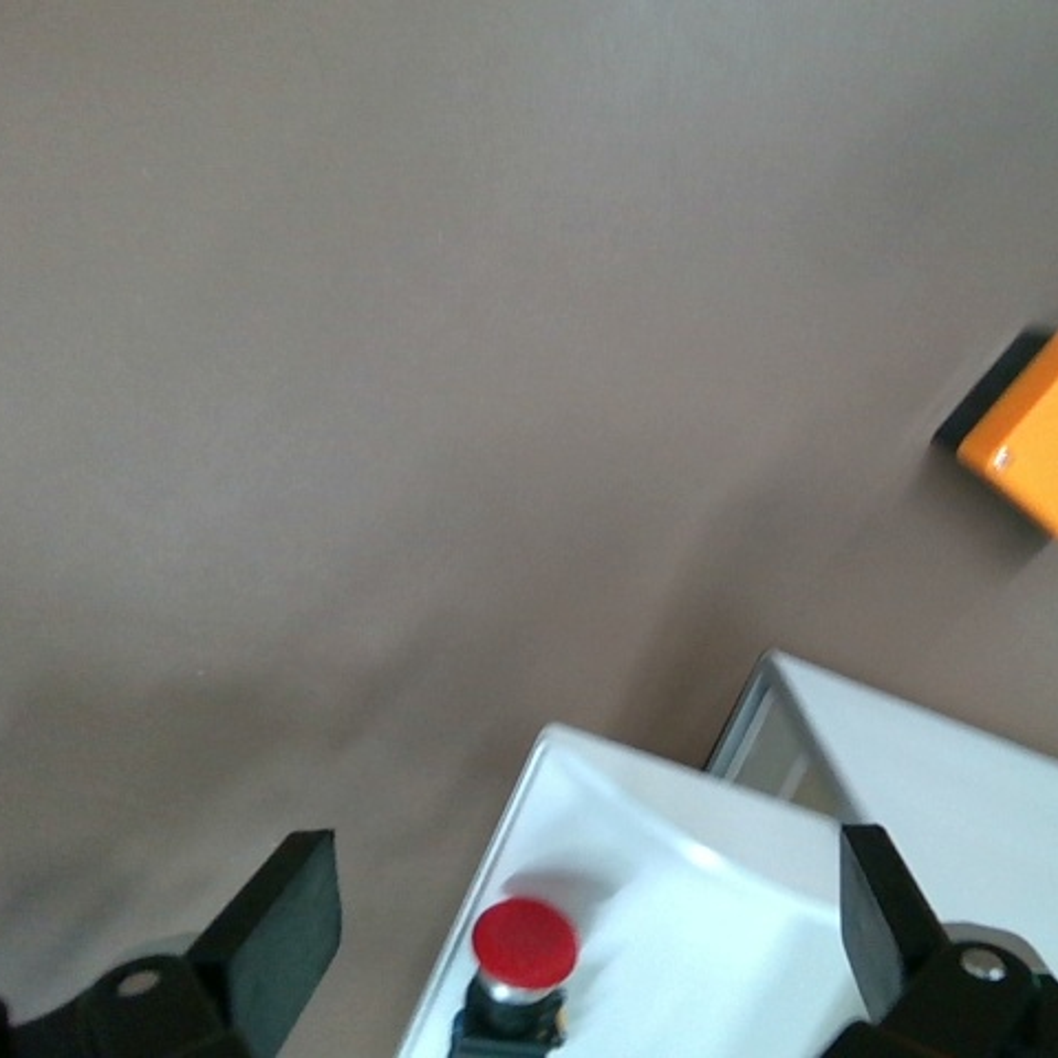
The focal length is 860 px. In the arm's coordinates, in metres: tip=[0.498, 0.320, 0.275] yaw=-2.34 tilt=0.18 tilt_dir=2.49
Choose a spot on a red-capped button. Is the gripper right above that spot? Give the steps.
Red-capped button: pixel (523, 937)
Going straight down, the gripper lands at: (604, 493)
Gap right in the image ≈ -0.029 m
Gap up in the image ≈ -0.114 m
Image right, in the arm's axes = (cos(yaw), sin(yaw)) = (cos(-2.34), sin(-2.34)) = (-0.696, -0.718)
Image up, in the arm's axes = (-sin(yaw), cos(yaw)) = (0.718, -0.696)
Move = gap right × image right + gap up × image up = -0.029 × (-0.696, -0.718) + (-0.114) × (0.718, -0.696) = (-0.062, 0.100) m
Target = tip + move = (0.498, 0.320) + (-0.062, 0.100) = (0.436, 0.420) m
Distance to move = √((-0.062)² + 0.100²) = 0.118 m
Lined up (within 0.02 m)? 0.118 ≥ 0.02, so no
